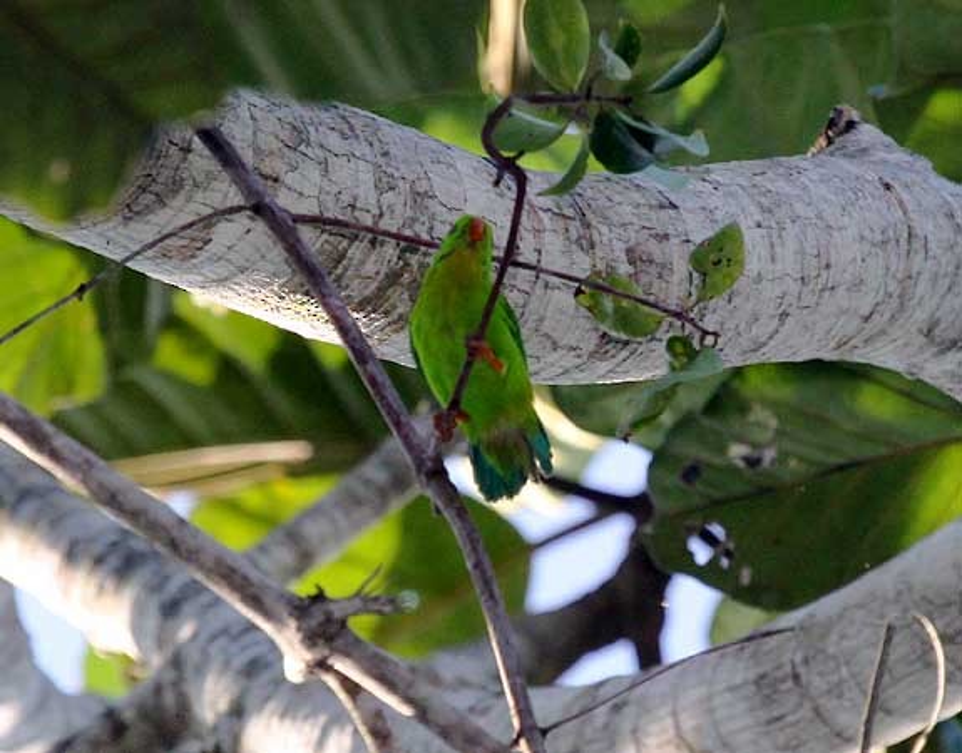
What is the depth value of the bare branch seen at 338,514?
about 1.098 metres
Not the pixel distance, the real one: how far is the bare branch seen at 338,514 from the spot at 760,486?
about 0.201 metres
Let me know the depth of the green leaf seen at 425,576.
about 1.269 metres
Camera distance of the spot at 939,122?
about 1.037 metres
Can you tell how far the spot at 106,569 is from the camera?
about 0.981 metres
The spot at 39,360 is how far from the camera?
about 1.121 metres
